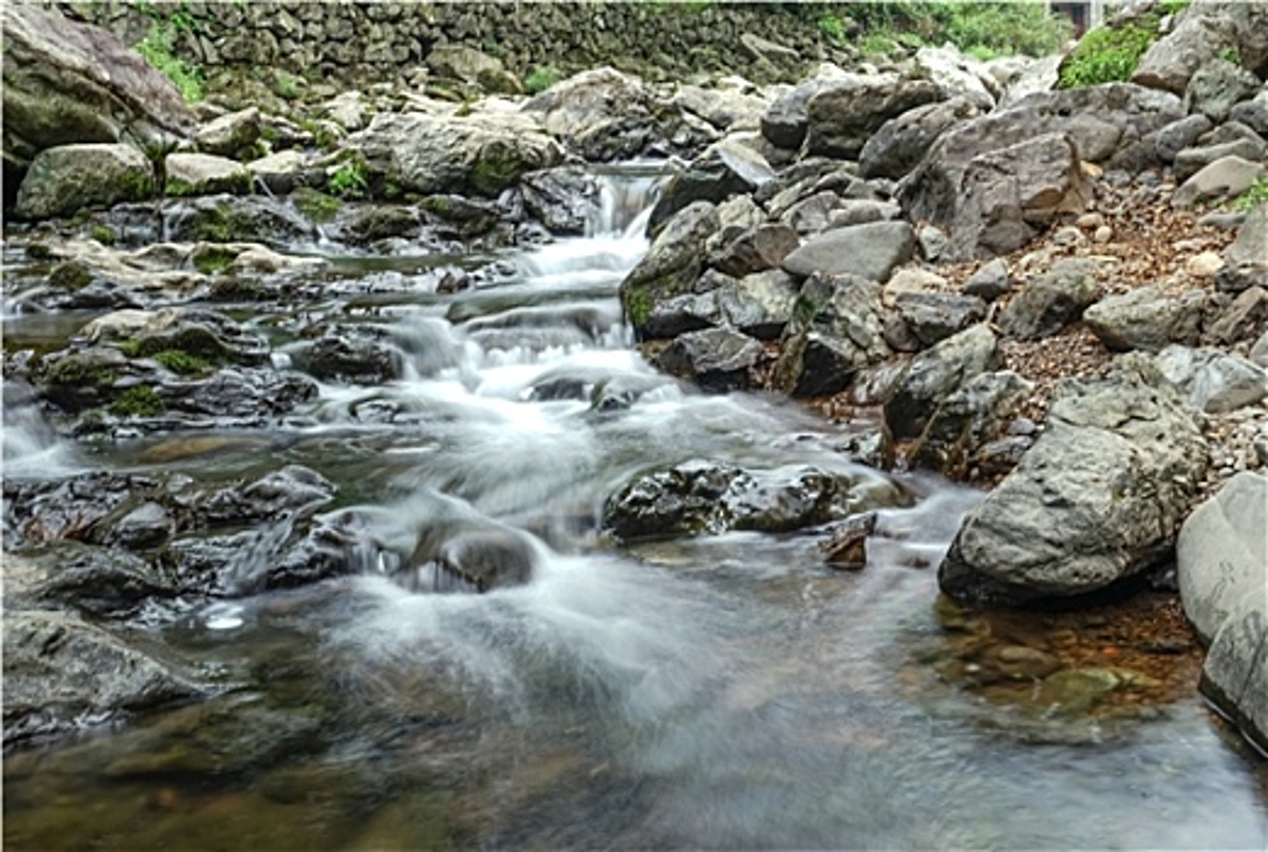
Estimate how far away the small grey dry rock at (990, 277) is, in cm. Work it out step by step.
Endpoints: (964, 285), (1011, 284)
Physical size ~ 30.3 cm
Size in the image = sqrt((1011 - 964)**2 + (285 - 284)**2) = 47 px
Focal length ~ 1010 px
Depth = focal length * physical size / size in the image = 1010 * 30.3 / 47 = 651.1 cm
